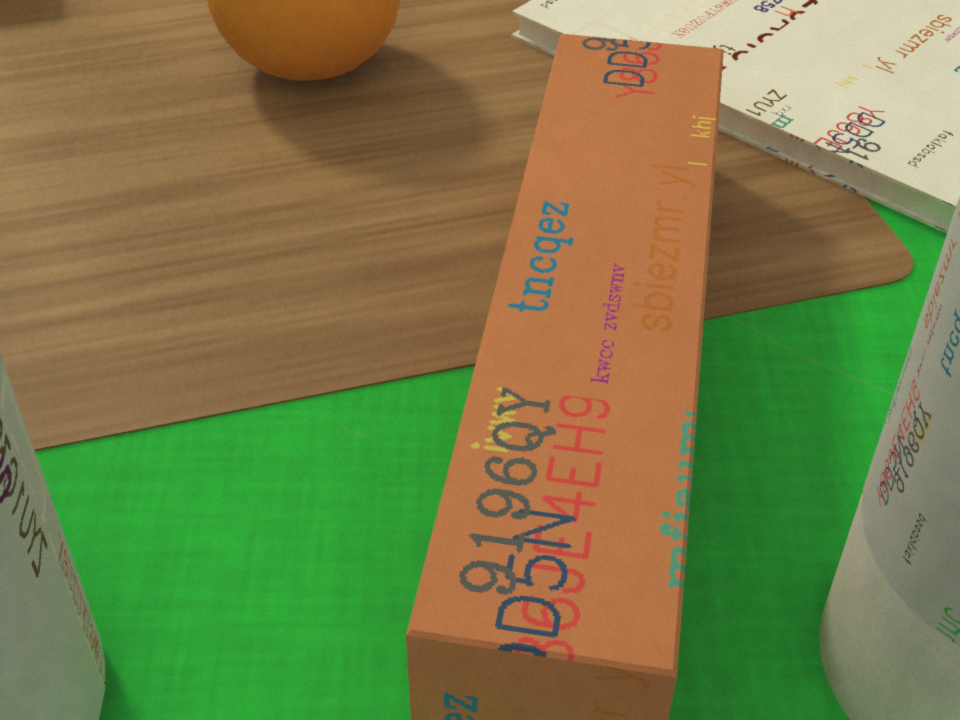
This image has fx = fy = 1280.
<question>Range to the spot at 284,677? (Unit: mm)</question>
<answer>250</answer>
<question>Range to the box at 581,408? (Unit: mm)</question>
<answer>248</answer>
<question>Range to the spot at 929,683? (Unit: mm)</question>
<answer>219</answer>
